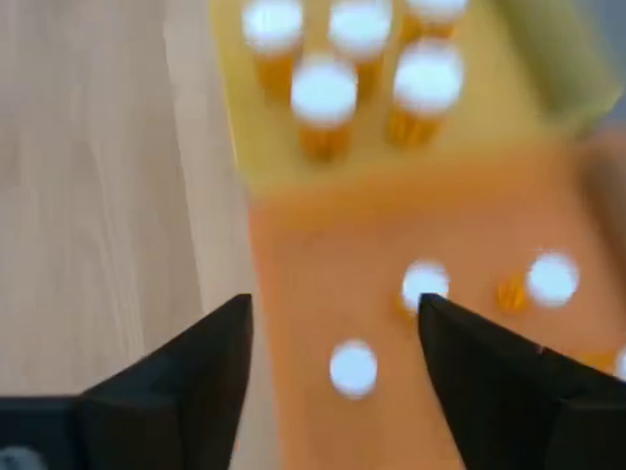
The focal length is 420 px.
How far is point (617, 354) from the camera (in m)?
0.26
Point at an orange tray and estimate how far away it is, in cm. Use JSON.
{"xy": [472, 216], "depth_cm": 30.9}
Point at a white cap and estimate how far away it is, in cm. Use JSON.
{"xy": [429, 69], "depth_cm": 27.0}
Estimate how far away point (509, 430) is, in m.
0.07
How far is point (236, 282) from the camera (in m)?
0.31
